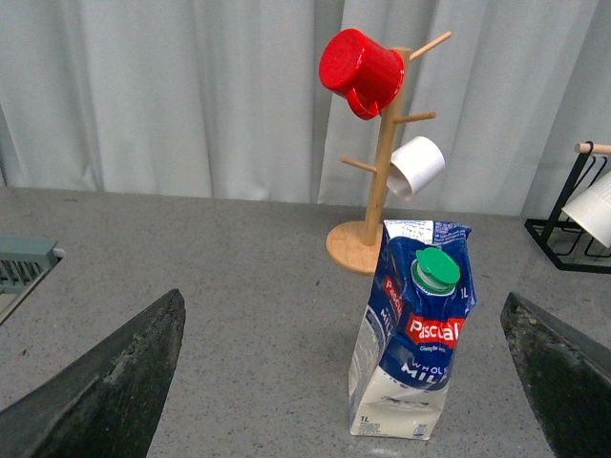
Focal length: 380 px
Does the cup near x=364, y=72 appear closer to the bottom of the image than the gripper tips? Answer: No.
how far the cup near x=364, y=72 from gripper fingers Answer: Estimated at 13.5 in.
